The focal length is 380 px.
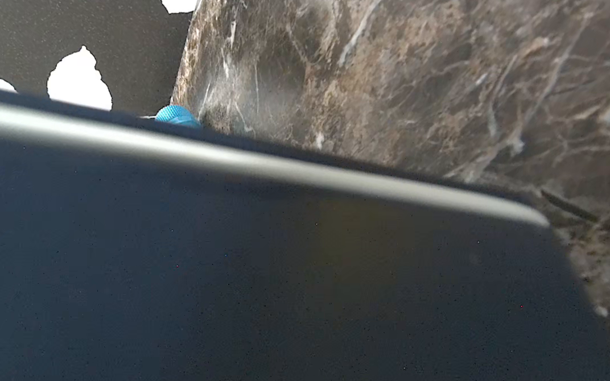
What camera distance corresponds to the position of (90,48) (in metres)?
0.391

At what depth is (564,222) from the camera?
5.24 inches

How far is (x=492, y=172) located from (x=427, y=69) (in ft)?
0.155

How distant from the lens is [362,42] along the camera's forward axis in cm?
19.5

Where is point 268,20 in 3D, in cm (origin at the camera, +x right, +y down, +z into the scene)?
(-2.6, -10.7, 26.1)

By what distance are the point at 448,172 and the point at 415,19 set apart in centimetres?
6.1

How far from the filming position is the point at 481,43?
14.9 centimetres

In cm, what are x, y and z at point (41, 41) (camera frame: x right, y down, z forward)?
(-27.4, -14.4, 36.1)

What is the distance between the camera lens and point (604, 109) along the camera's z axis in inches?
4.85

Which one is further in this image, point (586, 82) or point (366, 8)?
point (366, 8)

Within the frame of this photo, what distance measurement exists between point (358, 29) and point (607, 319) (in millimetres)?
144

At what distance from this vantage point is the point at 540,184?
137 millimetres

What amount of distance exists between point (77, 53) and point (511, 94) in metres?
0.419

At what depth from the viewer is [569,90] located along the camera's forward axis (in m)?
0.130

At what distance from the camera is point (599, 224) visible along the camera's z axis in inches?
4.96

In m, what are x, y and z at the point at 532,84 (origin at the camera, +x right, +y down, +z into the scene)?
(0.072, -0.032, 0.137)

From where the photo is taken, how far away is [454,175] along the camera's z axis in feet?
0.528

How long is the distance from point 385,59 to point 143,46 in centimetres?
33.6

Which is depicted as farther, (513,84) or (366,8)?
(366,8)

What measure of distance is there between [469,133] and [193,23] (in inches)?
12.07
